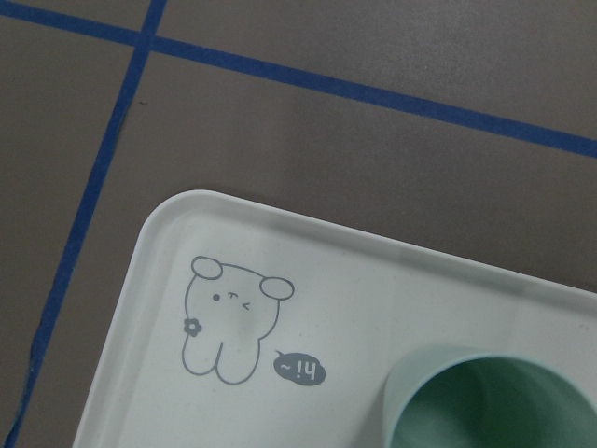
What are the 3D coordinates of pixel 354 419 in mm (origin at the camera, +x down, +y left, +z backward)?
(105, -29, -229)

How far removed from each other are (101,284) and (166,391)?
71 millimetres

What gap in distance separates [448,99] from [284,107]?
95mm

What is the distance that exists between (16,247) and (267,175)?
0.155 meters

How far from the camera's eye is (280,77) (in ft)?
0.838

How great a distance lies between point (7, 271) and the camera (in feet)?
0.828

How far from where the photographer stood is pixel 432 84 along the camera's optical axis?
0.249m

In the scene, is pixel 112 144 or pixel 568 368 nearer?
pixel 568 368

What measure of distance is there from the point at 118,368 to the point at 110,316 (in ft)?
0.094

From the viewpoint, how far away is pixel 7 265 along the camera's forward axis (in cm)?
25.3

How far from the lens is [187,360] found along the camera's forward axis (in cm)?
23.8

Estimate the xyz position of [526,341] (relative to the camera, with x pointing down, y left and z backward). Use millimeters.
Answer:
(63, -121, -227)

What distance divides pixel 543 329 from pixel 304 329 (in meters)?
0.127

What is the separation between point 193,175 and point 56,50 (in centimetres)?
12.0

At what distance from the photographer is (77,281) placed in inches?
9.80

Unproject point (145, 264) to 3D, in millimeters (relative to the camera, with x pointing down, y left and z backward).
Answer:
(24, 86, -242)

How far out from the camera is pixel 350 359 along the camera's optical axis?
0.762 feet

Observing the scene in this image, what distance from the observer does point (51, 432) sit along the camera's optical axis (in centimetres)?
23.9

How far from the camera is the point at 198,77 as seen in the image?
25.9cm

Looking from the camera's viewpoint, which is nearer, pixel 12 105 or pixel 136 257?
pixel 136 257
